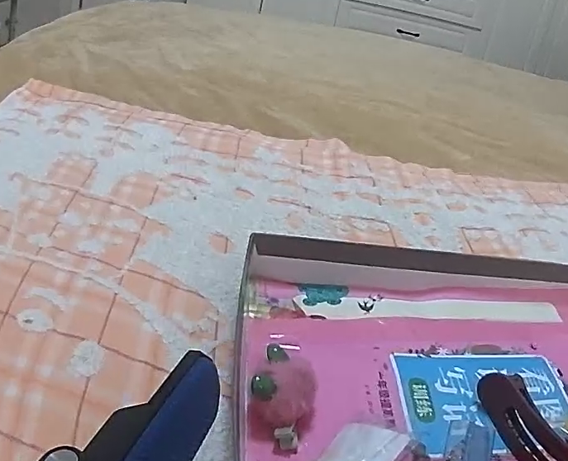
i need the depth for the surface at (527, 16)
2.433 meters
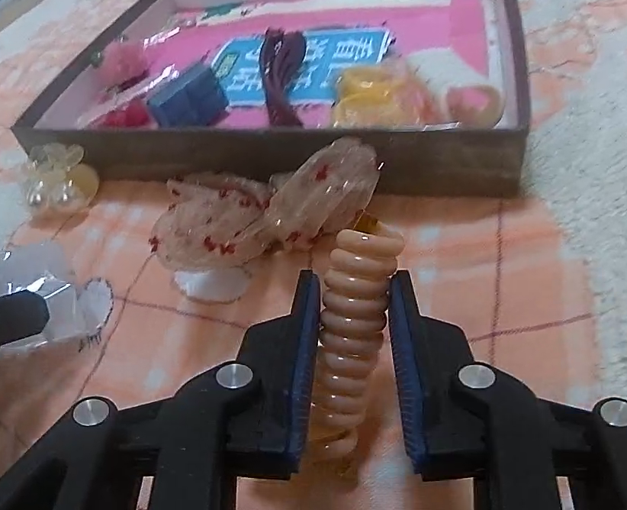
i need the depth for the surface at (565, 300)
0.150 meters
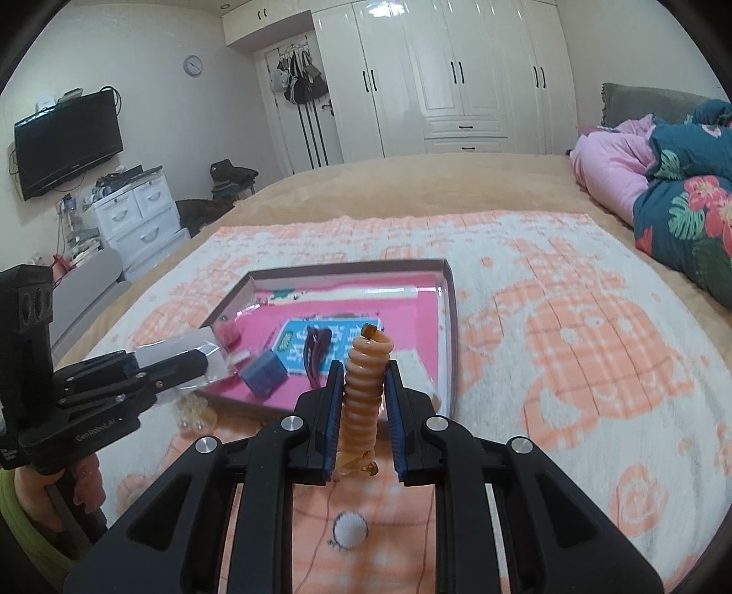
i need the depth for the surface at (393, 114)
2.145 meters
